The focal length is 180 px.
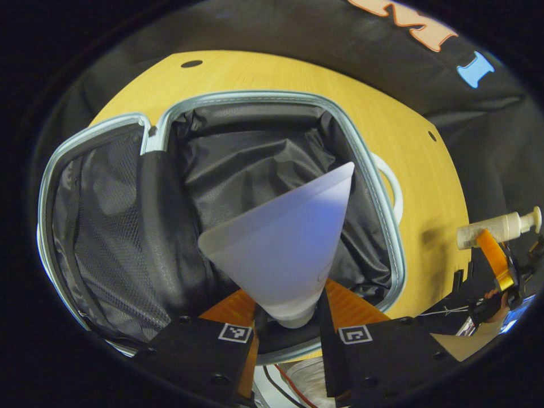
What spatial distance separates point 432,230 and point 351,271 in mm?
287

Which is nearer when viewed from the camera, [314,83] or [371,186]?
[371,186]

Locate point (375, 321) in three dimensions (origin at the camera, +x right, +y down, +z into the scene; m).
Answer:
(0.050, 0.068, 0.062)

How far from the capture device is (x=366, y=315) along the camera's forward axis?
0.229 feet

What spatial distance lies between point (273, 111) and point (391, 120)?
39.9 centimetres

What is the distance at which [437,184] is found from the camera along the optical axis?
0.36 metres

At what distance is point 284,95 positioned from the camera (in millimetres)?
195

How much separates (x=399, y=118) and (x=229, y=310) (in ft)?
2.14

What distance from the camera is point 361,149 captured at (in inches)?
7.87

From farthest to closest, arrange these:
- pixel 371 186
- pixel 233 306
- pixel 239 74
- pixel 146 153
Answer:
pixel 239 74
pixel 371 186
pixel 146 153
pixel 233 306

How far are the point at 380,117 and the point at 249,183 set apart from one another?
42.1cm

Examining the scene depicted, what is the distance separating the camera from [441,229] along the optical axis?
0.31m

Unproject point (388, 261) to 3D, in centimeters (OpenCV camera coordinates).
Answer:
(13.1, 7.6, 16.6)

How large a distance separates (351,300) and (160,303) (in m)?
0.14

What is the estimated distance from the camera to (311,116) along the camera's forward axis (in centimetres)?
22.8

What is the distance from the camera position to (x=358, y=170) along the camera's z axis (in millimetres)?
199

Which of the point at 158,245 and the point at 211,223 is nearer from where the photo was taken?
the point at 158,245

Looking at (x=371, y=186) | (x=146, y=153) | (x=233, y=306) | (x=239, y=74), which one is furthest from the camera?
(x=239, y=74)

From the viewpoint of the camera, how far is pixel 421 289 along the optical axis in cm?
24.1

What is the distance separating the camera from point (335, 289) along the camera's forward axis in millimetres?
110

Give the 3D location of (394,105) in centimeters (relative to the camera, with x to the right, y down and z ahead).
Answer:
(40.9, -39.7, 43.3)

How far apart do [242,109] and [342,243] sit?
229mm

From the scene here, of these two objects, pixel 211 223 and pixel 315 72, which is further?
pixel 315 72
